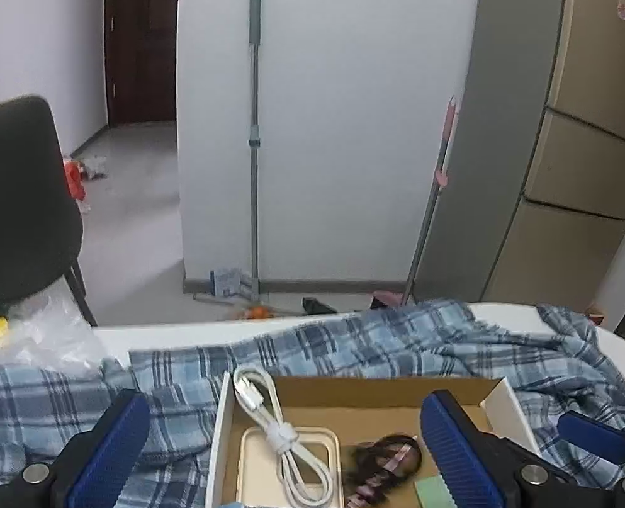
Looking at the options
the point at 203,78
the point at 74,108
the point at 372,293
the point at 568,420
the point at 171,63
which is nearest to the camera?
the point at 568,420

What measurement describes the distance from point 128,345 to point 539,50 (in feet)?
3.555

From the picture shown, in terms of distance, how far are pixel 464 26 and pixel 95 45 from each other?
3.299 m

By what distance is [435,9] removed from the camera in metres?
1.044

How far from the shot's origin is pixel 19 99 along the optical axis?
0.608 meters

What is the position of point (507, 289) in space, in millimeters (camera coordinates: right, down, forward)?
(595, 97, 1067)

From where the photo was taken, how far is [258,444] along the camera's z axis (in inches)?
10.30

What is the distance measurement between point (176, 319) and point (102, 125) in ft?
9.545

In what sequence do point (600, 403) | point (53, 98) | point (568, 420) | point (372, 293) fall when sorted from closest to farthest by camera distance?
point (568, 420), point (600, 403), point (372, 293), point (53, 98)

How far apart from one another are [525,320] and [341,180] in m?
0.974

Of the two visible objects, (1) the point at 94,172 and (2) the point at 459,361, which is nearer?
(2) the point at 459,361

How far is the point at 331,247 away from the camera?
1487mm

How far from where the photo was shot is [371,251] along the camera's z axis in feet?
4.985

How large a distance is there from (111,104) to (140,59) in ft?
1.849

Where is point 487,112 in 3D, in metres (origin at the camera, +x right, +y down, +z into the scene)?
(0.548, -0.449, 1.066)

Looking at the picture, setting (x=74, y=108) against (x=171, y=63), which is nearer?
(x=74, y=108)

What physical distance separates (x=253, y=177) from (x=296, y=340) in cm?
96.5

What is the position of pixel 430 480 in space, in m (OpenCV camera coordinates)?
(0.095, 0.172, 0.252)

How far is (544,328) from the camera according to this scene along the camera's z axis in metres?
0.440

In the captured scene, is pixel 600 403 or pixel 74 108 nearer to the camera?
pixel 600 403

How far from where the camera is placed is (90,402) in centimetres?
21.8

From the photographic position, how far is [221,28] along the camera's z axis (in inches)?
40.07

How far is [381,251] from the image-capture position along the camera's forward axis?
152.5 centimetres
